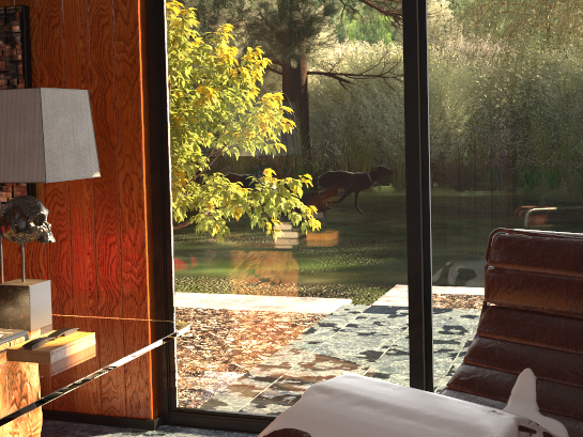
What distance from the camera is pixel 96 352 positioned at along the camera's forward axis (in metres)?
2.57

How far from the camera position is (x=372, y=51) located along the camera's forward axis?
3588 mm

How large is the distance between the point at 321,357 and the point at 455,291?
585 millimetres

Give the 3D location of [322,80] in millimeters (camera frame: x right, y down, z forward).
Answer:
(119, -534, 3658)

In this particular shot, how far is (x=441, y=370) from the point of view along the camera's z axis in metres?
3.68

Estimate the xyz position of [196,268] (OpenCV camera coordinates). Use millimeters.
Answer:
(-393, 206, 3903)

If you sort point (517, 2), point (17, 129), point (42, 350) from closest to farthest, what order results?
1. point (42, 350)
2. point (17, 129)
3. point (517, 2)

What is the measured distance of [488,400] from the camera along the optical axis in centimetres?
287

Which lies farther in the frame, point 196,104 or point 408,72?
point 196,104

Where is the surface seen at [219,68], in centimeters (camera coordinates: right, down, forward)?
(-29, -60, 378)

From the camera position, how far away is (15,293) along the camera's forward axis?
9.34 feet

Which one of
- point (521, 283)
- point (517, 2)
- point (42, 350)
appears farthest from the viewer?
point (517, 2)

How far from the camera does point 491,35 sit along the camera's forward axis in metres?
3.50

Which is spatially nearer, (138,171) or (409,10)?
(409,10)

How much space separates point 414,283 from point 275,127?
2.65 ft

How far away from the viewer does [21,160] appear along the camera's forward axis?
2699 millimetres

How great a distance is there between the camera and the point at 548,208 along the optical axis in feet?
11.5

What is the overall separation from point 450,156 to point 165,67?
1208 millimetres

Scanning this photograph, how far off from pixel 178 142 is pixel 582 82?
5.16ft

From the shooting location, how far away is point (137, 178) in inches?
152

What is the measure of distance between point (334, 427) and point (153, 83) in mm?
1954

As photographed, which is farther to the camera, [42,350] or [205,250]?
[205,250]

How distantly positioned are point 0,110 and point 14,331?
64 centimetres
